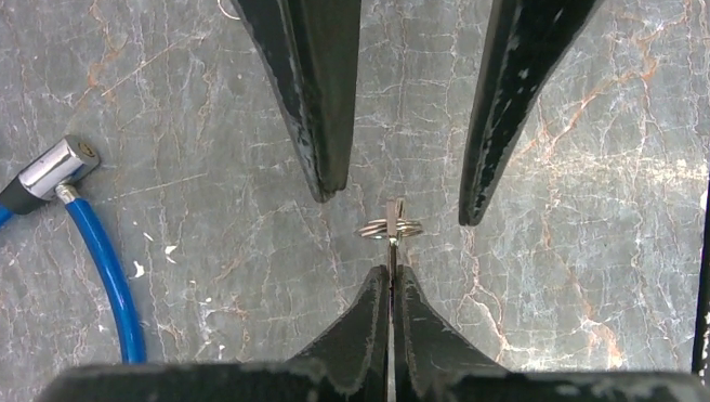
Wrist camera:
Q1. Is point column 632, row 315 more remote from the camera than point column 228, row 30? Return a boolean.
A1. false

Q2. Camera distance of point column 133, row 272? [cm] Leave out the unit.
A2. 32.0

Q3. Depth of point column 171, row 171 from the viewer? [cm] Leave out the unit.
A3. 32.2

